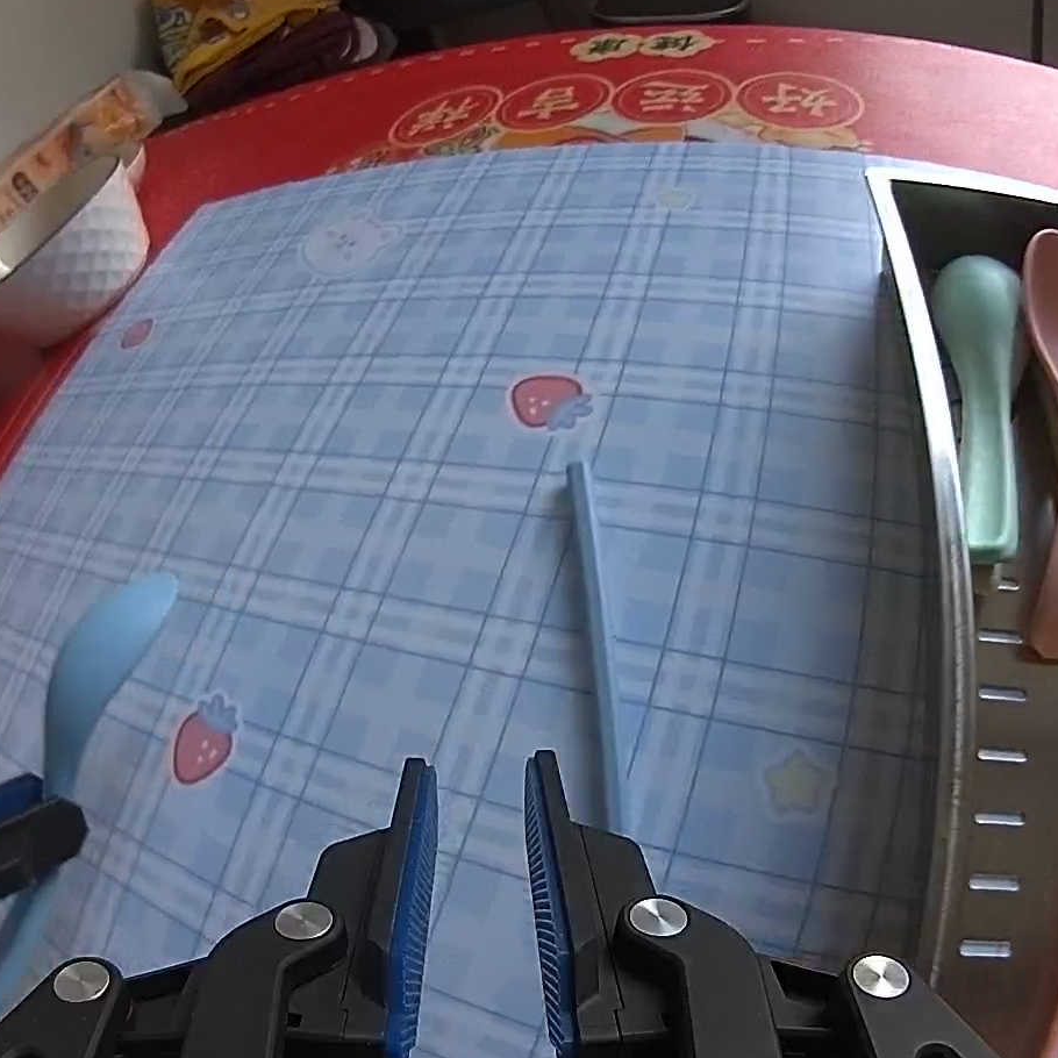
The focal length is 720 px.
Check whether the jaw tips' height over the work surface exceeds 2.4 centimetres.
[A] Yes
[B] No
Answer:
A
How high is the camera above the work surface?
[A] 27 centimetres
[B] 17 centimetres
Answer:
B
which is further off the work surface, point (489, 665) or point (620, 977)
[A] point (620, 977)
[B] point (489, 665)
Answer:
A
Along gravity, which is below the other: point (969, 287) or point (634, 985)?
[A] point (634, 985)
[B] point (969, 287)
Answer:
B
